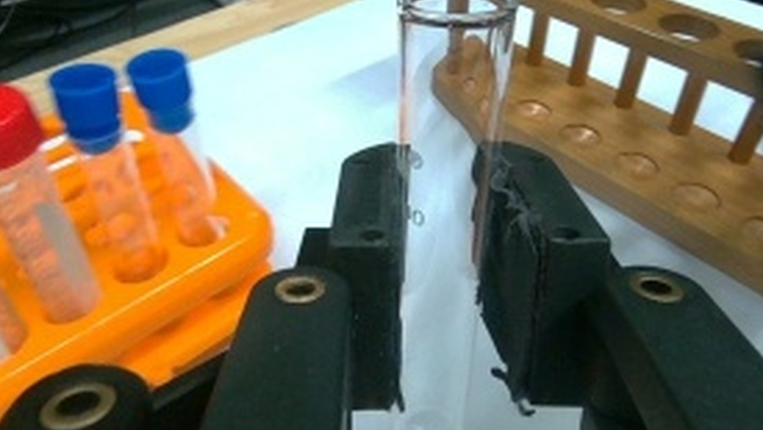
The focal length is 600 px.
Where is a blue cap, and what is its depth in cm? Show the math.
Pixel: (81, 84)
Opposite edges: (82, 64), (90, 149)
Size in the image = √((90 − 82)² + (149 − 64)²) = 85 px
Real size ≈ 2.2 cm
Distance from the camera = focal length × real size / size in the image = 600 × 2.2 / 85 = 15.5 cm
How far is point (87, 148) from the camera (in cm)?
15.5
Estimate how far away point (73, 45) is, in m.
1.666
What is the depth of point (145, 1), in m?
1.877
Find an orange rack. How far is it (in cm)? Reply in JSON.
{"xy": [159, 325], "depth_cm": 18.9}
